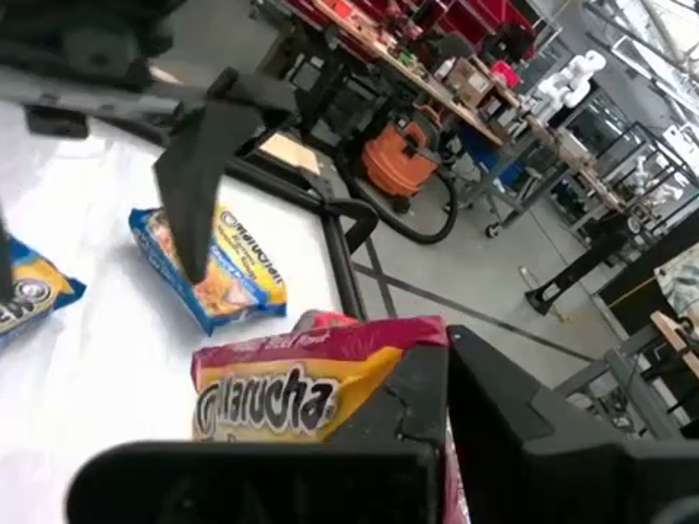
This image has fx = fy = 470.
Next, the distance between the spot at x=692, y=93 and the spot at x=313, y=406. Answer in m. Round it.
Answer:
~5.8 meters
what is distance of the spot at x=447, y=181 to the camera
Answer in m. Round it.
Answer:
~3.4 meters
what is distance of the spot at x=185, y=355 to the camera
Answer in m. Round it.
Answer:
~0.4 meters
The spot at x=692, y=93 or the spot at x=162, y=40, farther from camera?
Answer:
the spot at x=692, y=93
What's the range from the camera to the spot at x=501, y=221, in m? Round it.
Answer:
~4.2 meters
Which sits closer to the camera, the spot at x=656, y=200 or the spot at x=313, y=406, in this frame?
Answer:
the spot at x=313, y=406
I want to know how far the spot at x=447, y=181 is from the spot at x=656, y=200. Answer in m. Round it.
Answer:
~2.6 meters
